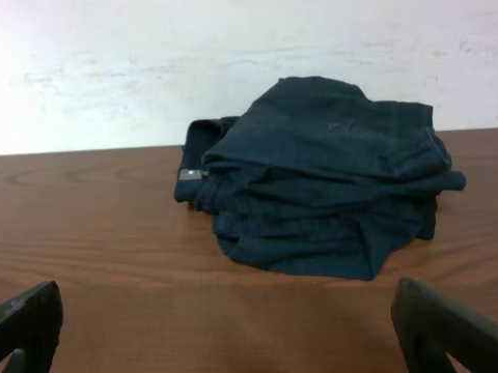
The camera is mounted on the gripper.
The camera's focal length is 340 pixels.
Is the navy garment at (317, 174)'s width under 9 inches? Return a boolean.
False
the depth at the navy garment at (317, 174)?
13.4 inches
